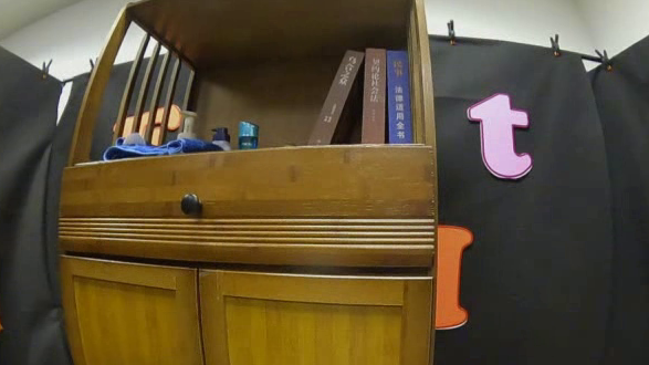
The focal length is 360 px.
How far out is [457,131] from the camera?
0.932m

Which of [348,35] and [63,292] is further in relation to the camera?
[348,35]

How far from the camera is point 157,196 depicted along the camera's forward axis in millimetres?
441

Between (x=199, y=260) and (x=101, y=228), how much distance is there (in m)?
0.187

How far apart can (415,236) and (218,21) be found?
0.703m

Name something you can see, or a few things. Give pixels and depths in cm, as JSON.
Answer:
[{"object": "wooden shoe cabinet", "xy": [253, 198], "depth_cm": 41.9}]

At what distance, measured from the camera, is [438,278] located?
0.825 metres

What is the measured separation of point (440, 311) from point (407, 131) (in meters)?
0.526

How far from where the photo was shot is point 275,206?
41.1 cm

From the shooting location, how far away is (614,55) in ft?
2.775

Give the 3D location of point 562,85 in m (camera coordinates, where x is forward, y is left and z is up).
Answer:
(0.940, -0.770, 0.397)

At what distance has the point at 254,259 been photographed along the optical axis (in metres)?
0.396

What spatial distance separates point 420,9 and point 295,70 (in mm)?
466

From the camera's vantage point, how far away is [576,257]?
775 mm

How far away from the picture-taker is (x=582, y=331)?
27.94 inches

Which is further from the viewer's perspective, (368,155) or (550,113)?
(550,113)

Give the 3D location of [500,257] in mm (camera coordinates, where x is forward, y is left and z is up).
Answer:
(821, -460, -214)

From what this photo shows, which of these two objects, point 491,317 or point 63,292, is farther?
point 491,317
